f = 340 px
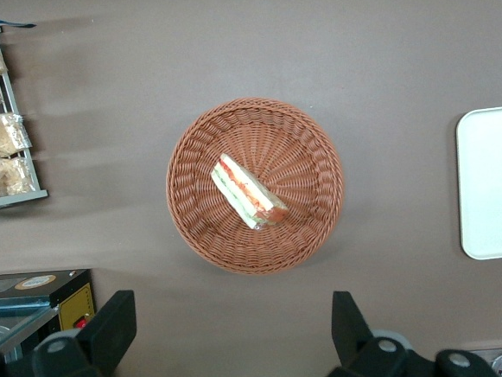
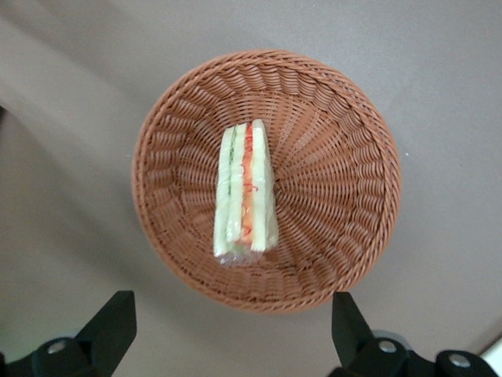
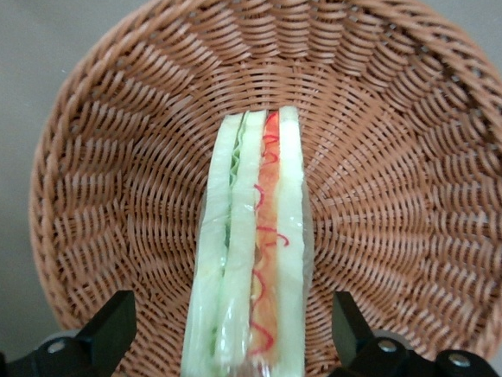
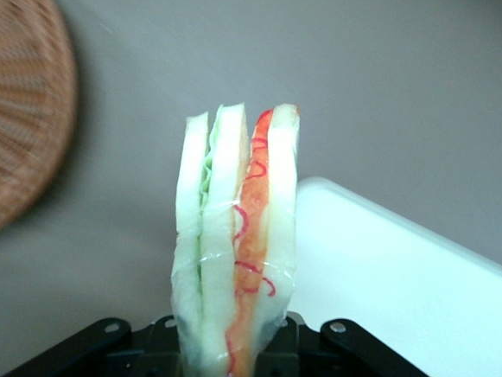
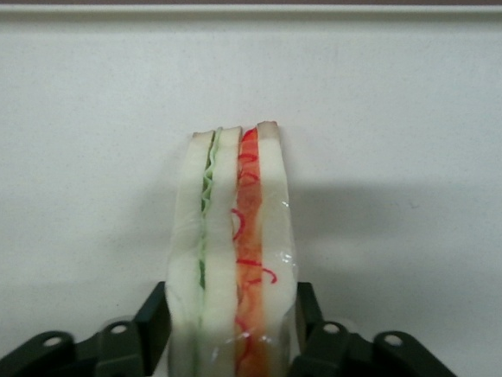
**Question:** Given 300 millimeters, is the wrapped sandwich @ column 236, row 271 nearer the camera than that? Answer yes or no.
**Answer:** Yes.

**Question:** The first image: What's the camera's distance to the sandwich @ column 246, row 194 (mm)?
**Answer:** 509 millimeters.

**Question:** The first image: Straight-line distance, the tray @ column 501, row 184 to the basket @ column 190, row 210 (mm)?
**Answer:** Best guess: 546 millimeters.

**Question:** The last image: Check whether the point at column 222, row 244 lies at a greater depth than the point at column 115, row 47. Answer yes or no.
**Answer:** No.

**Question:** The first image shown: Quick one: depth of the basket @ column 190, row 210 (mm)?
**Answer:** Around 595 millimeters.

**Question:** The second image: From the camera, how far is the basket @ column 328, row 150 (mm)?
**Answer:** Around 381 millimeters.

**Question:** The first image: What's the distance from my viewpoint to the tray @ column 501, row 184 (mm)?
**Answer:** The depth is 567 millimeters.

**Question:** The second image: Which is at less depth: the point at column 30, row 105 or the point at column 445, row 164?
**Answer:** The point at column 445, row 164 is the nearer one.

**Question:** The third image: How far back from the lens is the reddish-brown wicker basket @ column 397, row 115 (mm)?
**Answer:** Roughly 215 millimeters.

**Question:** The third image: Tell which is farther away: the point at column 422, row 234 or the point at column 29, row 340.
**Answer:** My answer is the point at column 29, row 340.

